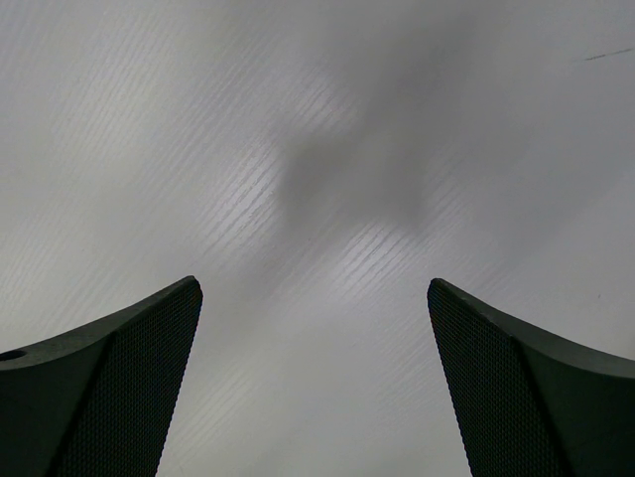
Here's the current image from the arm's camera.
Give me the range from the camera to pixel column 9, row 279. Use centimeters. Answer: Measured from the camera, pixel column 9, row 279 is 24.6 cm away.
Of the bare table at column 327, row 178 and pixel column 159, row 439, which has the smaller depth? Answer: In the depth comparison of the bare table at column 327, row 178 and pixel column 159, row 439, the closer one is pixel column 159, row 439.
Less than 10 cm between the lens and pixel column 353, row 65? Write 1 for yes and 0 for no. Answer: 0
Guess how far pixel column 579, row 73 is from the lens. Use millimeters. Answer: The camera sees pixel column 579, row 73 at a depth of 178 mm.
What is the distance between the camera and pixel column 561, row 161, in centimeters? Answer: From the lens, pixel column 561, row 161 is about 19.2 cm away.
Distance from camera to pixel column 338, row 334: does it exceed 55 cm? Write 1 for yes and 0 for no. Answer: 0
